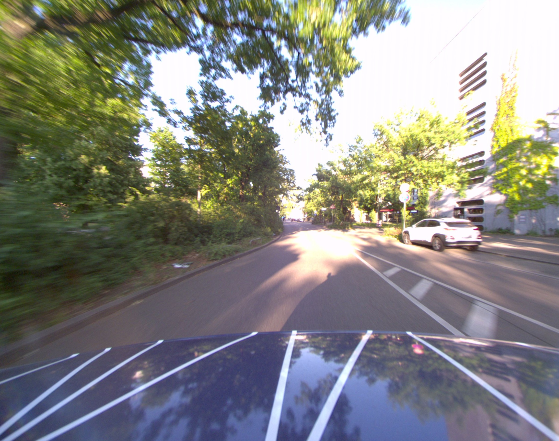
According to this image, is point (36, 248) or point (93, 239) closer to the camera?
point (36, 248)

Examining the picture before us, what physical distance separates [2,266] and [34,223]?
4.53 feet

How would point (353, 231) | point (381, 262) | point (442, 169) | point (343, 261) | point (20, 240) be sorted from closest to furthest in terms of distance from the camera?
point (20, 240) → point (381, 262) → point (343, 261) → point (442, 169) → point (353, 231)

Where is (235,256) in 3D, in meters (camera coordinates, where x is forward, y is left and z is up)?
(9.31, 1.75, -1.47)

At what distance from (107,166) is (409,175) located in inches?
863

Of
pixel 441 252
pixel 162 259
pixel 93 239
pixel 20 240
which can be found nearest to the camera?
pixel 20 240

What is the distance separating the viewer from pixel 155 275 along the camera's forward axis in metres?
6.08

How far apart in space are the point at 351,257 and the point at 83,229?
8.06 m

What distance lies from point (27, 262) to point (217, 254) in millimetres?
4604

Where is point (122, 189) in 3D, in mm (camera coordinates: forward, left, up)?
(17305, 11448, 2309)

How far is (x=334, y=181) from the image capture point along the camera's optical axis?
28.8 metres

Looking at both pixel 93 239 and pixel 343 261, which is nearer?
pixel 93 239

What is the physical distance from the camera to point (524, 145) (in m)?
15.2

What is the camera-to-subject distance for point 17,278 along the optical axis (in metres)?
3.21

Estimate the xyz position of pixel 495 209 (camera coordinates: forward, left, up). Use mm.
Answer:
(16796, -17540, 871)

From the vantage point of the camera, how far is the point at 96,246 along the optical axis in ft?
17.5

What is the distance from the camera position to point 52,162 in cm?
479

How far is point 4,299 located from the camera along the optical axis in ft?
10.7

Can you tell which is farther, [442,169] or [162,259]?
[442,169]

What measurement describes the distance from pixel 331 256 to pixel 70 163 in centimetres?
1803

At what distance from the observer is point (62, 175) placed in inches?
593

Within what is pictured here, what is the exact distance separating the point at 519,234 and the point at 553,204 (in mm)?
3484

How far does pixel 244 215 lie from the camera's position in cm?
1424
